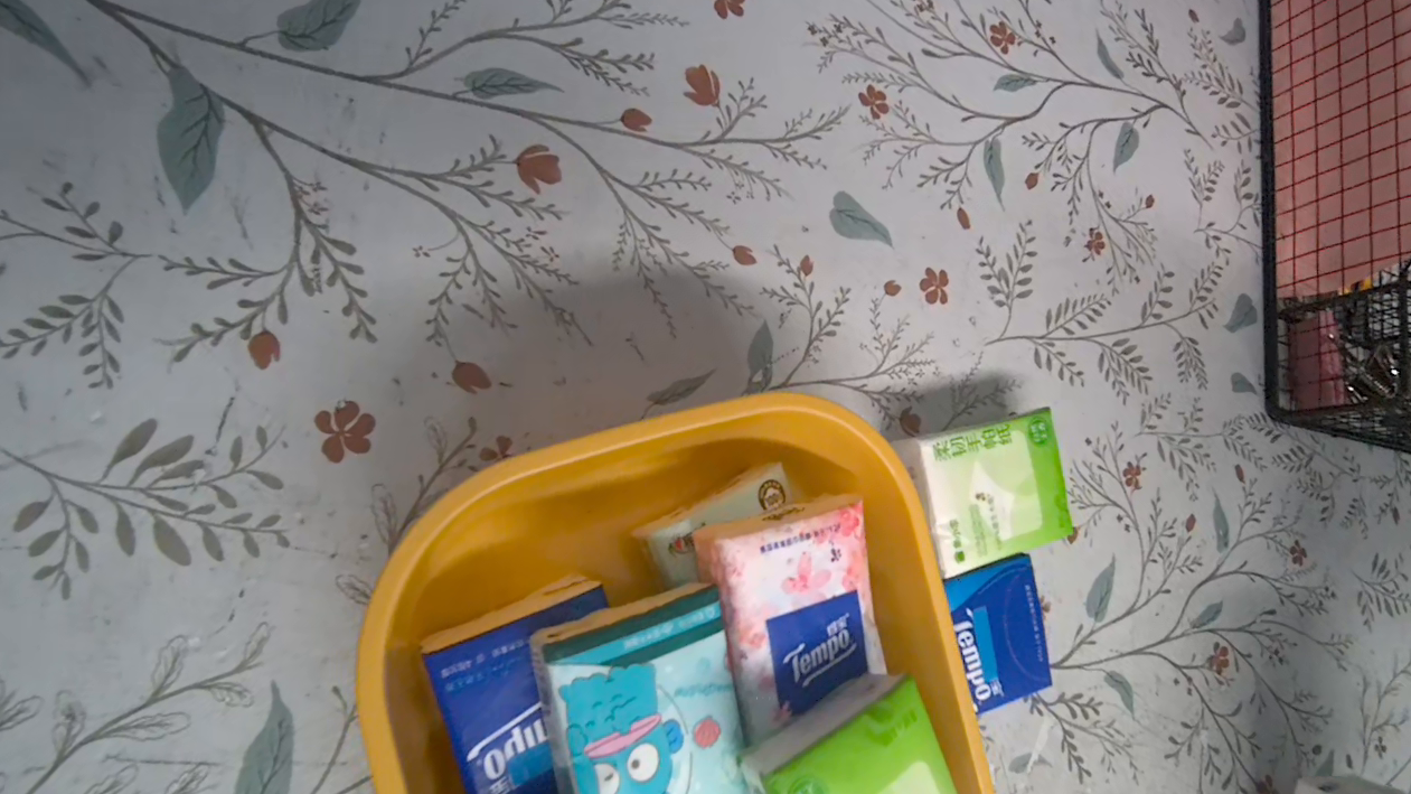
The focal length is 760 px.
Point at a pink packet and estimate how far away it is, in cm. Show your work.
Position in the image: (783, 563)
Endpoints: (727, 636), (870, 600)
Apparent size = sqrt((870 - 727)^2 + (636 - 600)^2) = 147 px
Physical size ≈ 4.6 cm
Distance from the camera = focal length * physical size / apparent size = 760 * 4.6 / 147 = 23.8 cm
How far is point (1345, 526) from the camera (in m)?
0.45
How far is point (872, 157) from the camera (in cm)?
32.6
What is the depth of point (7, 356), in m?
0.20
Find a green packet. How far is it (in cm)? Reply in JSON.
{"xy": [850, 783], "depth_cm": 19.9}
